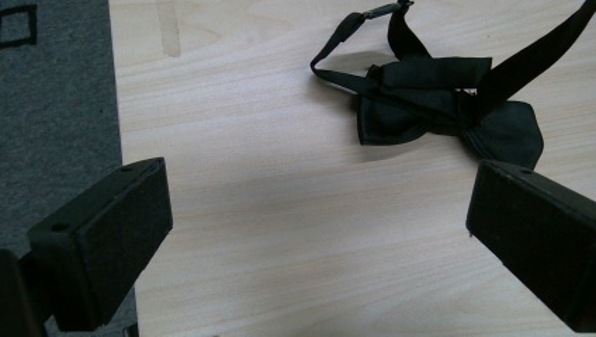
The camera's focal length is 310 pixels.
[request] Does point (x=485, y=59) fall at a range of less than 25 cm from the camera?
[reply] yes
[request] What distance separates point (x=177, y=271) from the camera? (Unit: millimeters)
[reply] Estimated at 153 mm.
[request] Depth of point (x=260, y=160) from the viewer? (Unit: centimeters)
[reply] Around 16.4 cm.
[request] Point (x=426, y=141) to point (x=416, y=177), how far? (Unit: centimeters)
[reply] I'd say 2.2 cm.
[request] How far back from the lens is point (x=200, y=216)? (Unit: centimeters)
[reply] 15.8 cm.
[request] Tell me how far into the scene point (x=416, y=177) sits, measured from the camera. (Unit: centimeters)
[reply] It's about 16.6 cm away.
